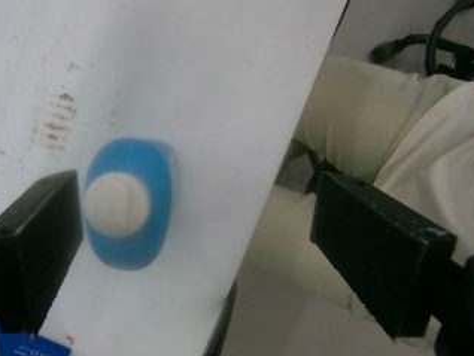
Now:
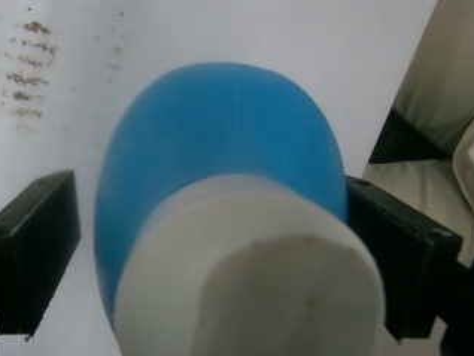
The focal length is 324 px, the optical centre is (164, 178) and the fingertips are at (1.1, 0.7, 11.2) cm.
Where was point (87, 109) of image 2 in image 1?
[92, 147]
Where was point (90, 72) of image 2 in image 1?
[96, 125]
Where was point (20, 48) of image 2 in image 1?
[55, 108]
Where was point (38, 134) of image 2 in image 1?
[60, 161]
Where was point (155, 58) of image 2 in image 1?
[136, 120]
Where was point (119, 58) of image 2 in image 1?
[114, 118]
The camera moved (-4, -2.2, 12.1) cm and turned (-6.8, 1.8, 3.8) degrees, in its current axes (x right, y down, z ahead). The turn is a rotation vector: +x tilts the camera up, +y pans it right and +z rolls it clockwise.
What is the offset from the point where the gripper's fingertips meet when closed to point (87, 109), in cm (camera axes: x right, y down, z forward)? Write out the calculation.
Same point in image 1: (92, 147)
Lens distortion: small, but the point shifts too little to triangulate reliably
Depth by eye ≈ 21.5 cm
Right of the camera = (x - centre x) · depth / focal length = (87 - 164) · 21.5 / 324 = -5.1 cm
Down from the camera = (y - centre y) · depth / focal length = (109 - 178) · 21.5 / 324 = -4.6 cm
Offset = (right, down, depth) - fingertips = (-5.1, -4.6, 21.5) - (1.1, 0.7, 11.2) = (-6.2, -5.3, 10.3) cm
Between the fingers? no
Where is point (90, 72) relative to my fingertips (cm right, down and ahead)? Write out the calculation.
Same point in image 1: (96, 125)
Lens distortion: small
With the camera's turn undone = (96, 125) rotated by (6.8, -1.8, -3.8) degrees = (79, 89)
Shift in y = 89 - 72 = 17 px
Pixels from centre = 89 - 178 = -89 px
Depth = (focal length · move down - pixels from centre · move ahead) / shift = (324 · (-2.2) - (-89) · 12.1) / 17 = (-712.8 - (-1076.9)) / 17 = 364.1 / 17 = 21.4 cm
Right of the camera = (x - centre x) · depth / focal length = (90 - 164) · 21.4 / 324 = -4.9 cm
Down from the camera = (y - centre y) · depth / focal length = (72 - 178) · 21.4 / 324 = -7.0 cm
Offset = (right, down, depth) - fingertips = (-4.9, -7.0, 21.4) - (1.1, 0.7, 11.2) = (-6.0, -7.7, 10.2) cm
Between the fingers? no
